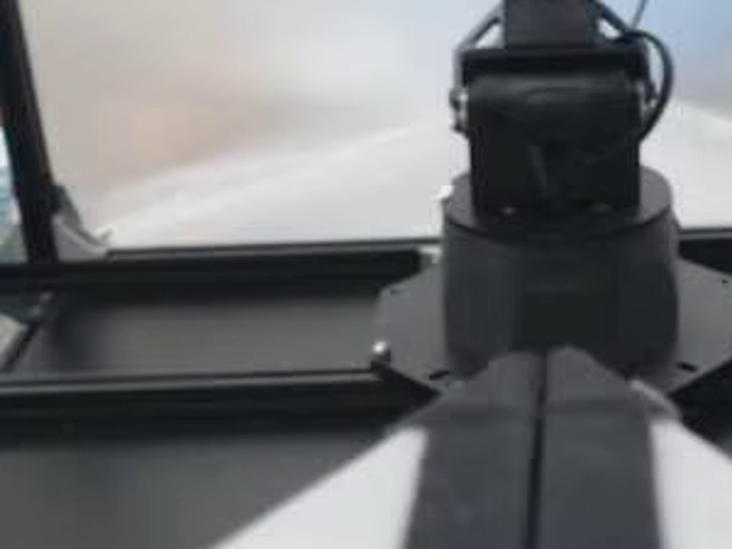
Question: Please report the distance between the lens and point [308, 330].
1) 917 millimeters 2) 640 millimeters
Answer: 1

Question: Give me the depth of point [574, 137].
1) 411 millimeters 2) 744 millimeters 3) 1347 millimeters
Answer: 2

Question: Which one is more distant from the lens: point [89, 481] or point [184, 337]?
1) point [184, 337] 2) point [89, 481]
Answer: 1

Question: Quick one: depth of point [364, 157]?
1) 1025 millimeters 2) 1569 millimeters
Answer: 1

